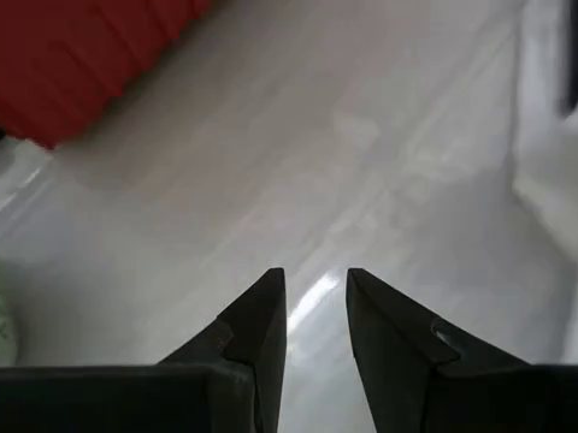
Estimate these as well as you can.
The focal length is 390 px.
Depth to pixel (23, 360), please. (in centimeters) 25.4cm
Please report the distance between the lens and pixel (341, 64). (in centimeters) 30.1cm
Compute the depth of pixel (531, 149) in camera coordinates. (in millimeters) 250mm
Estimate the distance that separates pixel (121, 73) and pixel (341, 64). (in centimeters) 16.4cm
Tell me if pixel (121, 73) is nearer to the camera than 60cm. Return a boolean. True
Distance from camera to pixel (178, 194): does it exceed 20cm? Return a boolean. True
